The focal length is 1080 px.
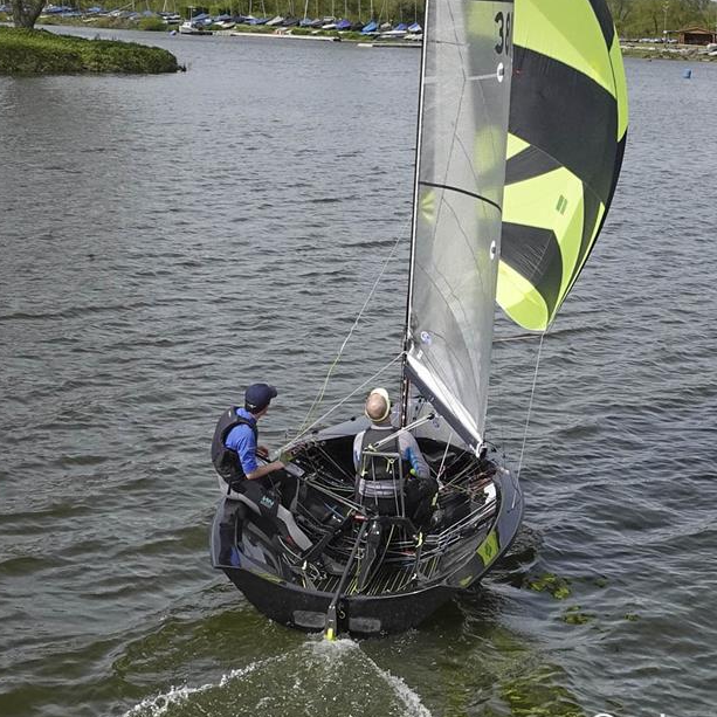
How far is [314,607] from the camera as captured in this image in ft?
30.7

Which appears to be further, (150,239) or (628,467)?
(150,239)

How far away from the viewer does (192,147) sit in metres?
36.9

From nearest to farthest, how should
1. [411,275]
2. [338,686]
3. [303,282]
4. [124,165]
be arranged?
[338,686]
[411,275]
[303,282]
[124,165]

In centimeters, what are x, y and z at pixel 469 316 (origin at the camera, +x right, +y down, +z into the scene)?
(116, -44, 1128)

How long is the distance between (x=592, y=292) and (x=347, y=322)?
5.71m

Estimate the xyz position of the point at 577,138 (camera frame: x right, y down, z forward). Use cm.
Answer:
(248, -249, 1216)

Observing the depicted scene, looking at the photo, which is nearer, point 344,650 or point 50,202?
point 344,650

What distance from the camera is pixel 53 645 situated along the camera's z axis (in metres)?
10.0

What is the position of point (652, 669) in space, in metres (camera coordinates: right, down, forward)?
(2.73, 2.89, 10.08)

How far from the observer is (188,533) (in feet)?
39.5

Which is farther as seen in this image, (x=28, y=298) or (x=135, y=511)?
(x=28, y=298)

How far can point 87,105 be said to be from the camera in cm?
4412

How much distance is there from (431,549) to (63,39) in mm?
53158

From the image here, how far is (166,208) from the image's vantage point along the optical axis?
27233 mm

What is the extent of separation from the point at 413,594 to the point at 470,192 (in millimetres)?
3971

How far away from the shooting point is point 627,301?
21.5 meters

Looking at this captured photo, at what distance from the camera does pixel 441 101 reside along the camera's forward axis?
10.4 meters

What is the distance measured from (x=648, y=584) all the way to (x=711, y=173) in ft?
95.1

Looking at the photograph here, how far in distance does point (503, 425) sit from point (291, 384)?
10.6ft

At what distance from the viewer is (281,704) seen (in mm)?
9054

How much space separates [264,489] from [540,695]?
122 inches

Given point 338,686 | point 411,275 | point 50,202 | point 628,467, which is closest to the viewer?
point 338,686
